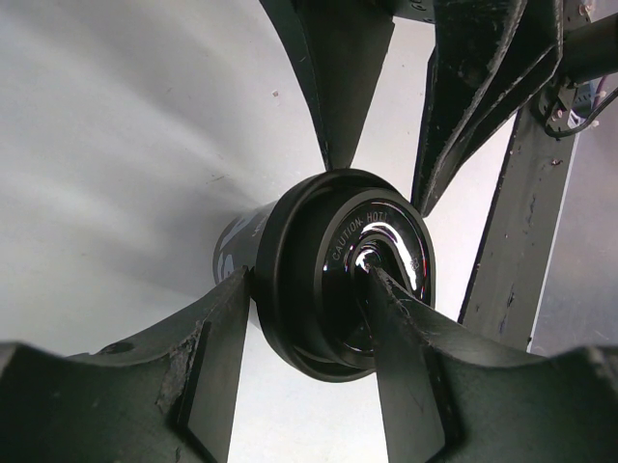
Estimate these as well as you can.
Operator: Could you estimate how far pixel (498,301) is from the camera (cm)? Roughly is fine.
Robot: Around 38 centimeters
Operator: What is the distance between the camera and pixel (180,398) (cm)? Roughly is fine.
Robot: Around 7 centimeters
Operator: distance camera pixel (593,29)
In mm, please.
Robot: Around 423 millimeters
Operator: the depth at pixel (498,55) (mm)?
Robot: Around 104 millimeters
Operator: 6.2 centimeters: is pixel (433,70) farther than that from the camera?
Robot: Yes
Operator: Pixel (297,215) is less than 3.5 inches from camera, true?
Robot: No
